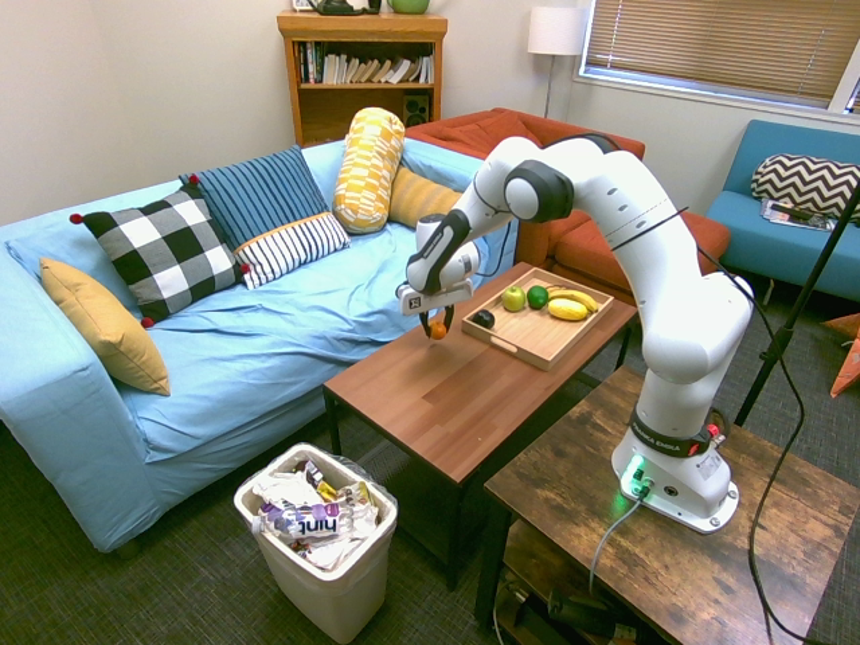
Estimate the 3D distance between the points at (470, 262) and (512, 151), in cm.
32.2
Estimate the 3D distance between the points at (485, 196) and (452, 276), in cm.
23.2
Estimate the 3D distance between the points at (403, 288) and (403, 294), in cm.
1.8
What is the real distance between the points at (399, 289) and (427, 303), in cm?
8.5
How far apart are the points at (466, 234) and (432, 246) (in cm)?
9.8
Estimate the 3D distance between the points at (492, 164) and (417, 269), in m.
0.29
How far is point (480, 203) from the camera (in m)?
1.02
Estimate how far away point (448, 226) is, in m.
1.06
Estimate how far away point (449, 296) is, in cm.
138.0
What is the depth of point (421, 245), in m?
1.26
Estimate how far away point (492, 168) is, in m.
0.98
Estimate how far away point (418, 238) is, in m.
1.26
